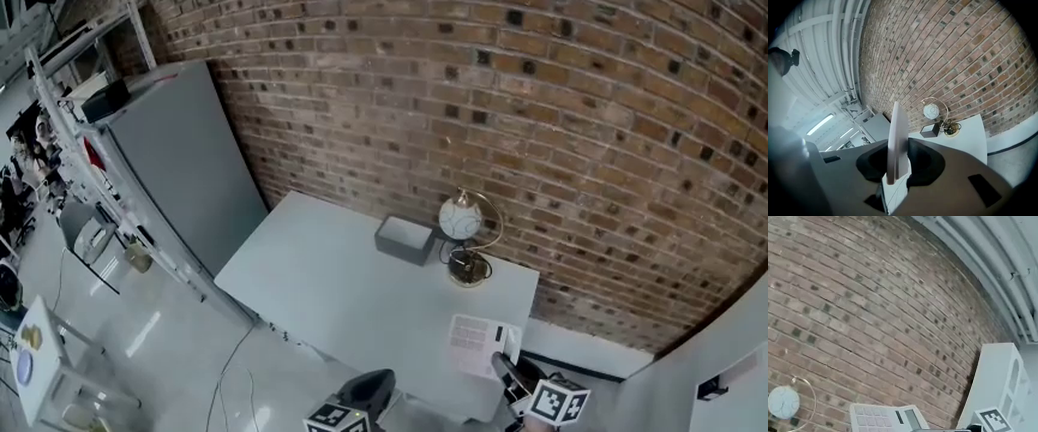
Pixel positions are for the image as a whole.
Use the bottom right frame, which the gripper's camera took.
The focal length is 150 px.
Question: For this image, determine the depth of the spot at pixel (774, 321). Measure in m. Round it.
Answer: About 0.54 meters.

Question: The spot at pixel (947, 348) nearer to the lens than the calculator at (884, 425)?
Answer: No.

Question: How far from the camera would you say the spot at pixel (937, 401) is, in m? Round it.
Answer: About 1.04 meters.

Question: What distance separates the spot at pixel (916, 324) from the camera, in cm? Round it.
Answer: About 102 centimeters.

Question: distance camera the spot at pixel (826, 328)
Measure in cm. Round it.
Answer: About 68 centimeters.

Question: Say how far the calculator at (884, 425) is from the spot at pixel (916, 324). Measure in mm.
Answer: About 816 millimeters.

